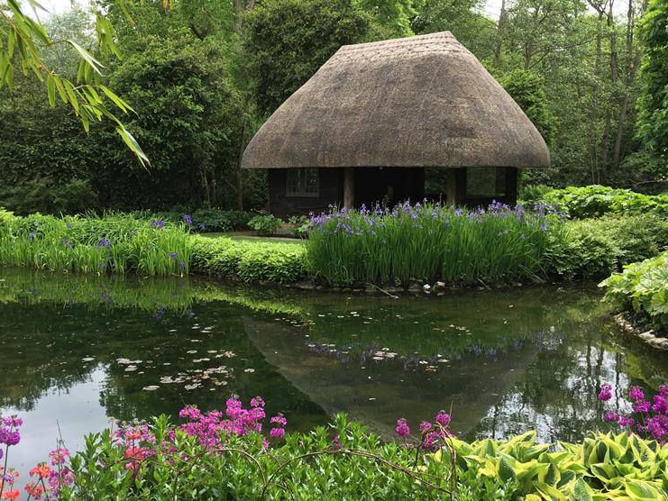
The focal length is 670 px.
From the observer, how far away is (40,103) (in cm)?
1777

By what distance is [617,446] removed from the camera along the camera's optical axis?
9.43ft

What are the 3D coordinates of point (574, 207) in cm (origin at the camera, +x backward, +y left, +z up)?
(-1782, -630, 112)

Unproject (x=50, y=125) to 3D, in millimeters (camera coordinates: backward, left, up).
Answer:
(-17660, 7605, 3356)

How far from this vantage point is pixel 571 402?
17.2ft

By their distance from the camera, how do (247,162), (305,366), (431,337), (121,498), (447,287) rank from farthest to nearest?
(247,162) → (447,287) → (431,337) → (305,366) → (121,498)

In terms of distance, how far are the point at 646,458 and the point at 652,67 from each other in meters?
12.1

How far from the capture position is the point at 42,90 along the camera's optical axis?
18004 millimetres

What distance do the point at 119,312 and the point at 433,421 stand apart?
5.28m

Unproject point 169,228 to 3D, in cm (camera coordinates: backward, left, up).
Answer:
(-1274, 317, 43)

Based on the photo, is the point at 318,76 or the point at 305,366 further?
the point at 318,76

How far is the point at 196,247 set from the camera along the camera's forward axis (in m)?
12.3

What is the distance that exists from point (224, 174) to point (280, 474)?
20132mm

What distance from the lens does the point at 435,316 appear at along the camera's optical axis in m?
8.51

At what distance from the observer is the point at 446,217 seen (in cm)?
1056

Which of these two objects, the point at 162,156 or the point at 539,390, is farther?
the point at 162,156

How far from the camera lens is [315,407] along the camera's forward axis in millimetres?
5026

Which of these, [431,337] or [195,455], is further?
[431,337]

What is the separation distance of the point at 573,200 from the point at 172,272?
11178mm

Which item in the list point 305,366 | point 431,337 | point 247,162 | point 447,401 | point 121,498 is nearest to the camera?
point 121,498

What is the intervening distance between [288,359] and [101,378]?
176 centimetres

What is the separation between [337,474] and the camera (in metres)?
2.50

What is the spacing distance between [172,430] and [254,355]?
334 cm
